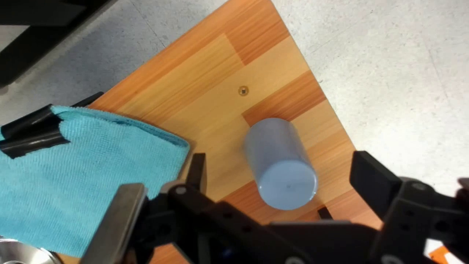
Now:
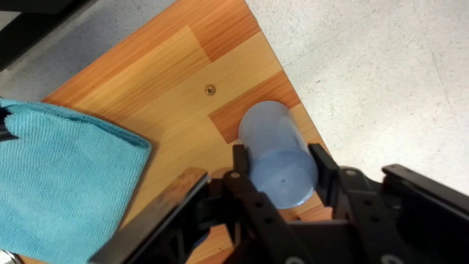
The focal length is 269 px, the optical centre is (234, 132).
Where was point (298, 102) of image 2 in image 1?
[323, 99]
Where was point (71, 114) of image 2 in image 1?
[116, 118]
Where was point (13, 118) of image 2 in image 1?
[67, 123]
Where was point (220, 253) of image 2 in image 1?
hidden
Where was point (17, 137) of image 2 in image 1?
[68, 141]
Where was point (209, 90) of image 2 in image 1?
[243, 91]
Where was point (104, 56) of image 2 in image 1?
[146, 63]
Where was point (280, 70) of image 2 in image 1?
[308, 70]
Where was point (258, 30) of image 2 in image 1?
[288, 35]
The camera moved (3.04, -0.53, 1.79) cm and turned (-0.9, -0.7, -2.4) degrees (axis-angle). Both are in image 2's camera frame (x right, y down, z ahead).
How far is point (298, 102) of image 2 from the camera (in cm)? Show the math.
Match in image 1: (323, 99)
Lens distortion: small
Without the rotation = (323, 99) rotated by (0.9, 0.7, 2.4) degrees = (328, 98)
Shift in x = 328 - 298 = 30 px
Pixels from centre = 328 - 234 = 94 px
Depth = (focal length · move right - pixels from centre · move ahead) / shift = (269 · 3.04 - 94 · 1.79) / 30 = (817.76 - 168.26) / 30 = 649.5 / 30 = 21.6 cm
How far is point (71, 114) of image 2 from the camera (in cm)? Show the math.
Match in image 1: (116, 118)
Lens distortion: small
Without the rotation = (116, 118) rotated by (0.9, 0.7, 2.4) degrees = (121, 109)
Shift in x = 121 - 71 = 50 px
Pixels from centre = 121 - 234 = -113 px
Depth = (focal length · move right - pixels from centre · move ahead) / shift = (269 · 3.04 - (-113) · 1.79) / 50 = (817.76 - (-202.27)) / 50 = 1020.03 / 50 = 20.4 cm
